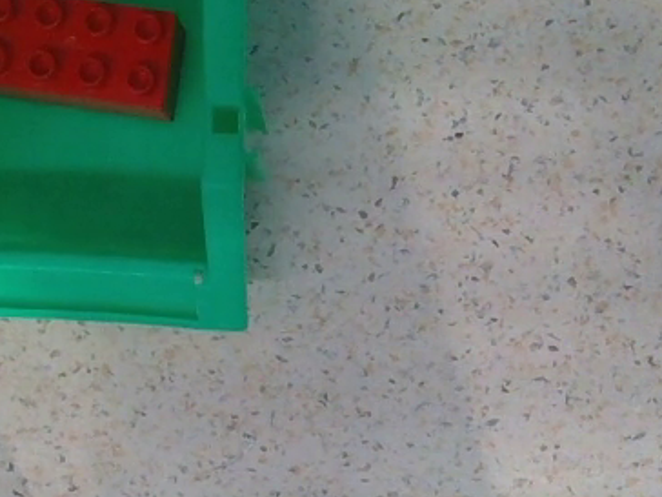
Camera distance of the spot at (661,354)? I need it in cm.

25.5 cm

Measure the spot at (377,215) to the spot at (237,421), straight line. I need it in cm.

9.0 cm

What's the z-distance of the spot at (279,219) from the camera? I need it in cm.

25.6 cm

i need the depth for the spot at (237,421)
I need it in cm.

25.3 cm

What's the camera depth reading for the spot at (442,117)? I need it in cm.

25.8 cm

